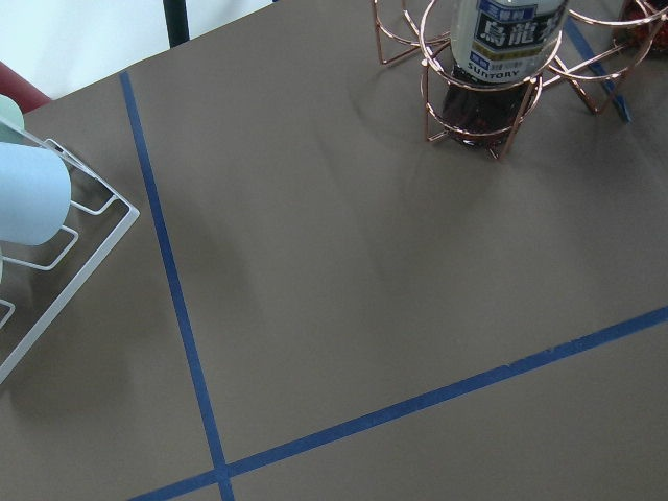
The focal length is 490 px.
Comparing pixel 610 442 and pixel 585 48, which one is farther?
pixel 585 48

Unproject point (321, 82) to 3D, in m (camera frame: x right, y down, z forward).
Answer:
(-0.012, -0.157, 0.448)

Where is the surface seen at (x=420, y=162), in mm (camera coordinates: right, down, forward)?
(72, -77, 411)

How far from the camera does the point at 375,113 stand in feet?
1.411

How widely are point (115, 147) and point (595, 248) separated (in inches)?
17.11

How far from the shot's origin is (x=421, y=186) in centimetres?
40.6

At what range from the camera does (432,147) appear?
0.412m

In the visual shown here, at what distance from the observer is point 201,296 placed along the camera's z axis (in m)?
0.416

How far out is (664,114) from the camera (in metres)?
0.384

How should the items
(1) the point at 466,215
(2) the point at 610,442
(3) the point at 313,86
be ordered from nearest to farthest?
(2) the point at 610,442 < (1) the point at 466,215 < (3) the point at 313,86

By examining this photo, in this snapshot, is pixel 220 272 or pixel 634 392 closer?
pixel 634 392

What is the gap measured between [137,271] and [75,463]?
165mm

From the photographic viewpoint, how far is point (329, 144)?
430 millimetres

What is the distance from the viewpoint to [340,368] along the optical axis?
1.246ft

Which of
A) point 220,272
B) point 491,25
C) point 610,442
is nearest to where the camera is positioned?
point 491,25

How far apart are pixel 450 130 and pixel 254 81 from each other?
193 mm

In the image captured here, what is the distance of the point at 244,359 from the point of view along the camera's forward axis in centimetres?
39.5

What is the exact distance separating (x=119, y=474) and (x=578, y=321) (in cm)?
37.7

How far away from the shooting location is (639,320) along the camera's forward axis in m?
0.350

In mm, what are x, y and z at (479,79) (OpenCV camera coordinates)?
(92, -110, 307)

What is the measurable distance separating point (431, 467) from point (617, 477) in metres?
0.124

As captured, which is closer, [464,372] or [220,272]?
[464,372]

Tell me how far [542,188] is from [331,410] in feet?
0.792
